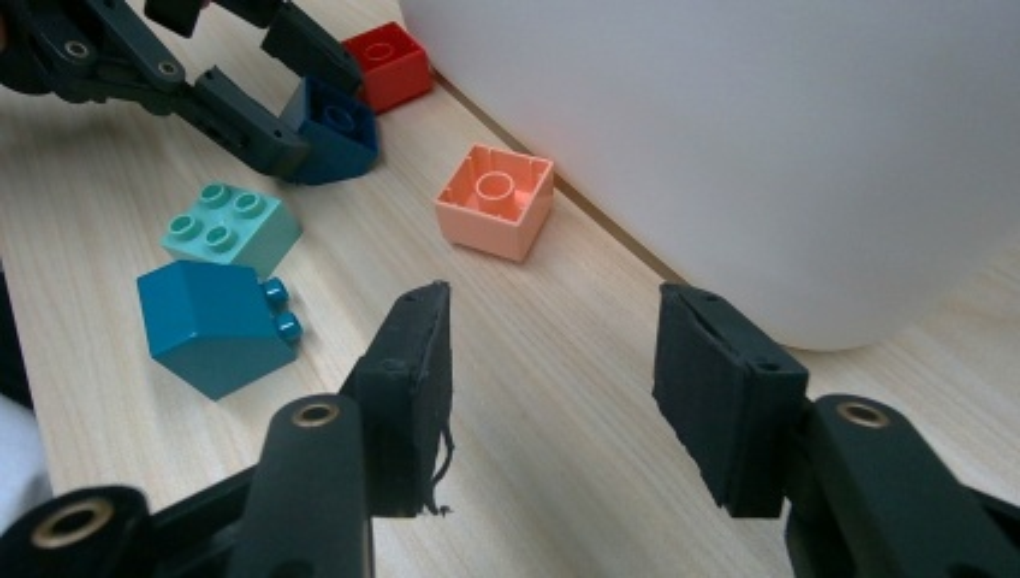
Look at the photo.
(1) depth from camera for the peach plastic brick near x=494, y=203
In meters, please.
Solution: approximately 0.174 m
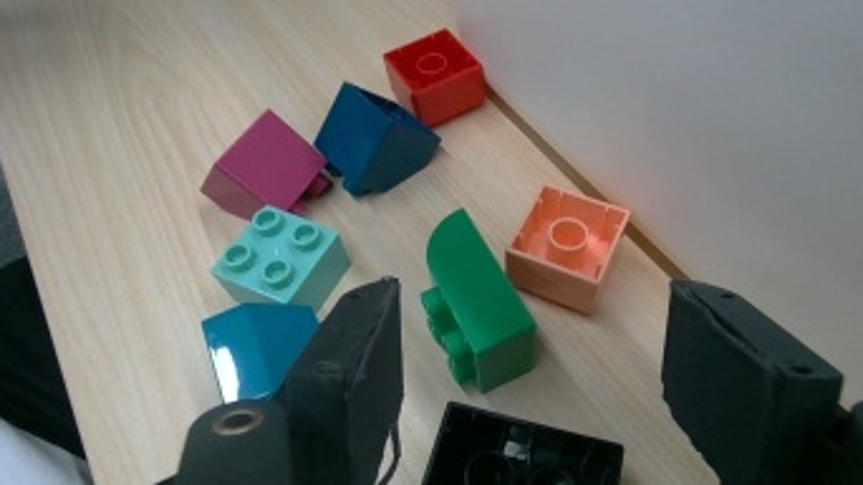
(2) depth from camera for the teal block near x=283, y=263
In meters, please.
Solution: approximately 0.178 m
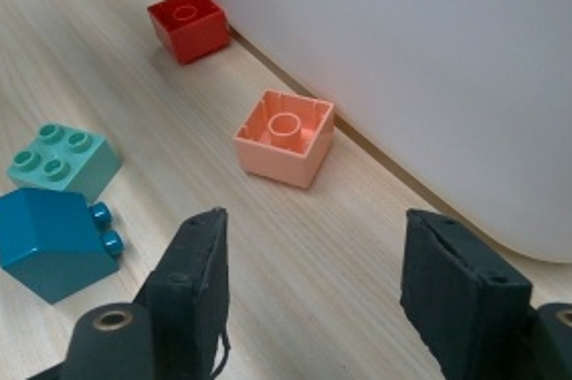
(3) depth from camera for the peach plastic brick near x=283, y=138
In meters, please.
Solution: approximately 0.175 m
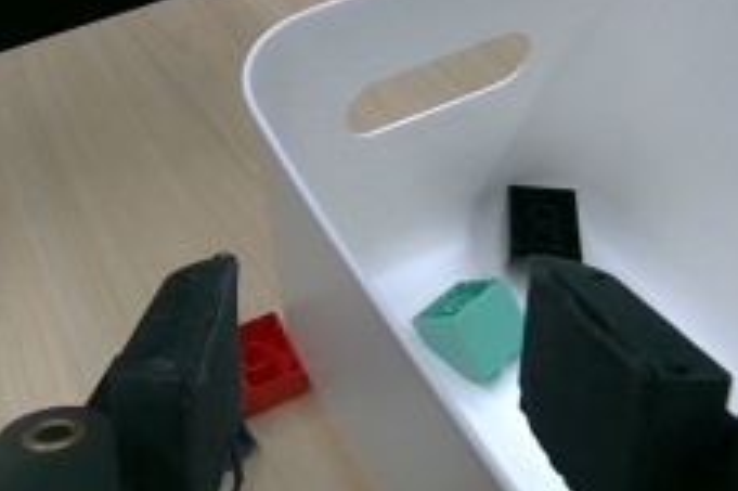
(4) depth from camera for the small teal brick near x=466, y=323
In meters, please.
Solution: approximately 0.286 m
